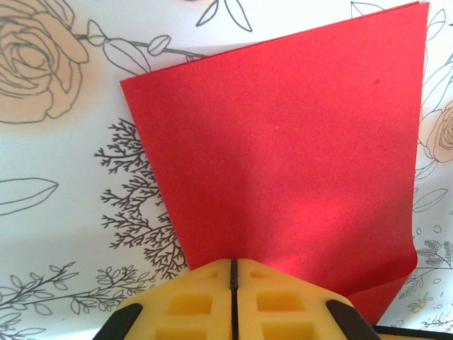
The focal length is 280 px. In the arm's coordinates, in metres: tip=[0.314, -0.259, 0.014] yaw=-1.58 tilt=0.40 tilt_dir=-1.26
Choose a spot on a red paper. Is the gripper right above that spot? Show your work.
Red paper: at (280, 141)
Spot straight below the gripper: (233, 270)
Offset right in the image ≈ 0.016 m
Offset up in the image ≈ 0.044 m
Image right, in the arm's axes = (cos(yaw), sin(yaw)) = (cos(-1.58), sin(-1.58)) = (-0.009, -1.000)
Image up, in the arm's axes = (-sin(yaw), cos(yaw)) = (1.000, -0.009)
Move = offset right × image right + offset up × image up = 0.016 × (-0.009, -1.000) + 0.044 × (1.000, -0.009) = (0.044, -0.016) m
Goal = tip + move = (0.314, -0.259) + (0.044, -0.016) = (0.358, -0.275) m
Distance to move = √(0.044² + (-0.016)²) = 0.047 m
Lined up (within 0.02 m)? 0.047 ≥ 0.02, so no
